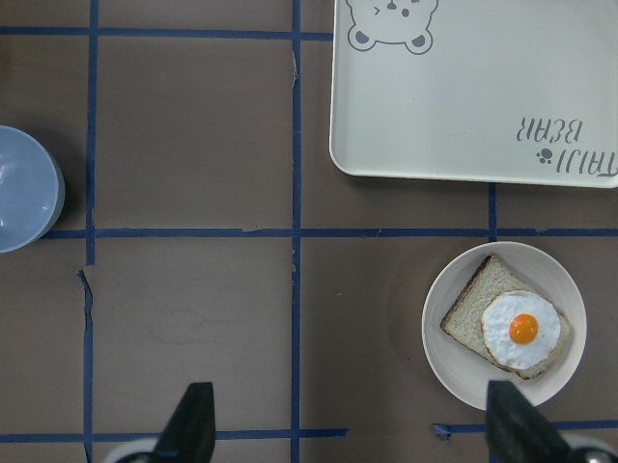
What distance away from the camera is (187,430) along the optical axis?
117 mm

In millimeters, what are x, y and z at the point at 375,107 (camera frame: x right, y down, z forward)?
(77, -152, 542)

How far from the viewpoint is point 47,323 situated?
515 millimetres

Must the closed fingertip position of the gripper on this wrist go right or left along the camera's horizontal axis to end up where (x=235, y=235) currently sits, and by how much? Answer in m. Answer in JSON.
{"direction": "left", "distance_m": 0.103}

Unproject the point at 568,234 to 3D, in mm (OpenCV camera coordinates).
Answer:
(317, 2, 553)

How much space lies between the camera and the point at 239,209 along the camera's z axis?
53.1 centimetres

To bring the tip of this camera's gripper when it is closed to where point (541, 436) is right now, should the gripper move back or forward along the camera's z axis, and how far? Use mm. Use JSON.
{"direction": "back", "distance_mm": 49}

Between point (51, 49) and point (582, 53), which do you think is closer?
point (51, 49)

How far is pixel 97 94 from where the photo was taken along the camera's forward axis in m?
0.525

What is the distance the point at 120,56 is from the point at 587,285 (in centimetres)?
63.0

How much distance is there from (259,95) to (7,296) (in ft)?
1.226

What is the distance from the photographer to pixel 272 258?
20.94 inches

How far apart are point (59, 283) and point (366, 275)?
35.8 centimetres

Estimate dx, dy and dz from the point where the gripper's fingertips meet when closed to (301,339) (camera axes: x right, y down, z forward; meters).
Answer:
(-0.024, 0.068, 0.371)

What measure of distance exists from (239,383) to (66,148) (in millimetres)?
342

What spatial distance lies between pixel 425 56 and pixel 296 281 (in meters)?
0.315

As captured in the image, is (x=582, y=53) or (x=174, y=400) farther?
(x=582, y=53)

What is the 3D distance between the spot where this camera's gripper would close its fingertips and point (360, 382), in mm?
394

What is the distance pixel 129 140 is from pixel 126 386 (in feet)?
0.942

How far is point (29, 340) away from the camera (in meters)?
0.514

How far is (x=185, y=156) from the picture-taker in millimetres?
529

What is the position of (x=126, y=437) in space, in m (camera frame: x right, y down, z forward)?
(-0.215, 0.236, 0.517)

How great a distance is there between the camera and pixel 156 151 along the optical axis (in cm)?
52.8

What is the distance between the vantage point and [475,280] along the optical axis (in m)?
0.527
